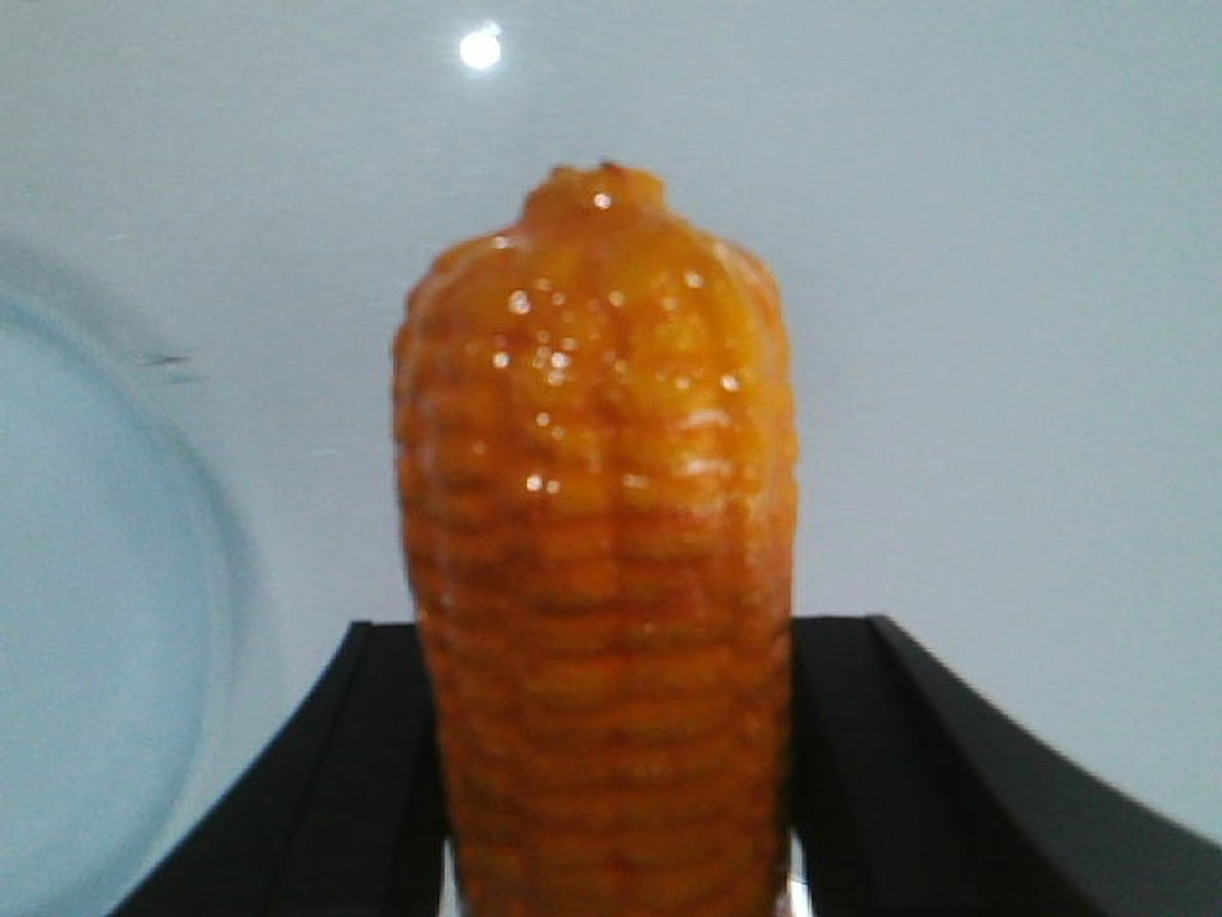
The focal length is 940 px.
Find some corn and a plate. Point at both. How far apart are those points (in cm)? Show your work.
Corn: pixel (596, 438), depth: about 8.1 cm
Plate: pixel (107, 581), depth: about 23.7 cm
Difference across the image: about 12.9 cm
Depth difference = 23.7 - 8.1 = 15.6 cm
Total distance = sqrt(difference across the image^2 + depth difference^2) = sqrt(12.9^2 + 15.6^2) = 20.2 cm
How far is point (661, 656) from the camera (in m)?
0.084
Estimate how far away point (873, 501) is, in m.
0.240
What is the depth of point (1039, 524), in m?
0.239
